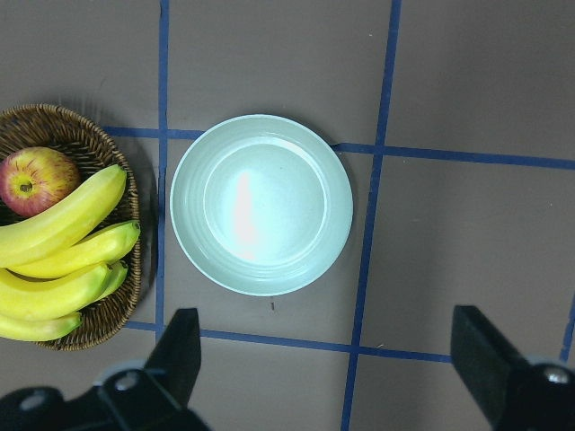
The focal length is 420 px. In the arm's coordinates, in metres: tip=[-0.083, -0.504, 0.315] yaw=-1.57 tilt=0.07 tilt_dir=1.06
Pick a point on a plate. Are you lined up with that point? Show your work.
Plate: at (262, 204)
Spot straight below the gripper: (327, 201)
Offset right in the image ≈ -0.072 m
Offset up in the image ≈ -0.003 m
Image right, in the arm's axes = (cos(yaw), sin(yaw)) = (cos(-1.57), sin(-1.57)) = (0.001, -1.000)
Image up, in the arm's axes = (-sin(yaw), cos(yaw)) = (1.000, 0.001)
Move = offset right × image right + offset up × image up = -0.072 × (0.001, -1.000) + (-0.003) × (1.000, 0.001) = (-0.003, 0.072) m
Target = tip + move = (-0.083, -0.504) + (-0.003, 0.072) = (-0.086, -0.432) m
Distance to move = √((-0.003)² + 0.072²) = 0.072 m
Lined up (within 0.02 m)? 0.072 ≥ 0.02, so no
